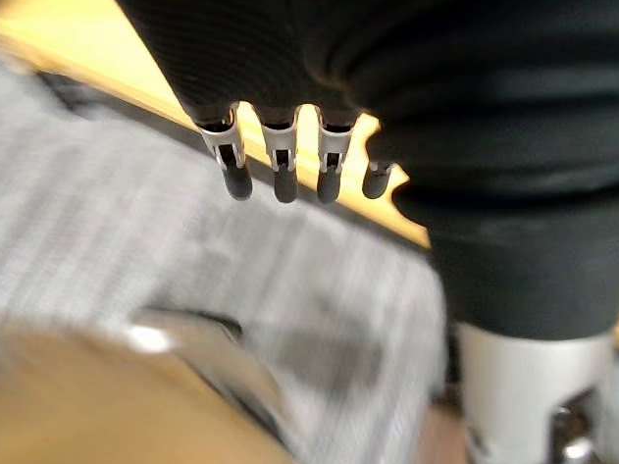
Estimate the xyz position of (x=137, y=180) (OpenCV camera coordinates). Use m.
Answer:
(-0.302, -0.089, 0.535)

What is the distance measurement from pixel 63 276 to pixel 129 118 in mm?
295

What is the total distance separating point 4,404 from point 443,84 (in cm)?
17.6

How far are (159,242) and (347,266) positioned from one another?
0.346 metres

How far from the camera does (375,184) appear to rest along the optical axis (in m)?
0.151

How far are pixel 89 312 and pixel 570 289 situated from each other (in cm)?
59.7

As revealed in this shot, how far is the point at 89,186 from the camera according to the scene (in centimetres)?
51.6

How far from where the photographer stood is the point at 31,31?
14.02 inches

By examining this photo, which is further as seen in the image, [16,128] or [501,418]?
[16,128]

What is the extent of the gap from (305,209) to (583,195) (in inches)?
21.68

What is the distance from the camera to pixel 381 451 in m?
0.526

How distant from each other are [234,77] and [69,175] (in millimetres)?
583

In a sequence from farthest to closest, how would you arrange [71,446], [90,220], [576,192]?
[90,220]
[71,446]
[576,192]

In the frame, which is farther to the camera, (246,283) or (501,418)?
(246,283)

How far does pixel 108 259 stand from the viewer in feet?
1.636

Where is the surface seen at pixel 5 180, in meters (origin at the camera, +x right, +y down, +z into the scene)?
(-0.494, -0.084, 0.492)

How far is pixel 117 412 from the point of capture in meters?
0.132

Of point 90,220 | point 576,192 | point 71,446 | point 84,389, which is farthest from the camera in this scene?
point 90,220

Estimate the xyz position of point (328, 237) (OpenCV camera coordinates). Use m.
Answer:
(0.038, 0.012, 0.589)

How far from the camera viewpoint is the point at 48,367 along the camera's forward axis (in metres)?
0.135

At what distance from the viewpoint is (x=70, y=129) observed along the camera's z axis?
0.530m

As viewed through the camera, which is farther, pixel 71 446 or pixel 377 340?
pixel 377 340

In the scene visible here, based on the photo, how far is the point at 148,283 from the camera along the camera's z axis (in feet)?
1.652
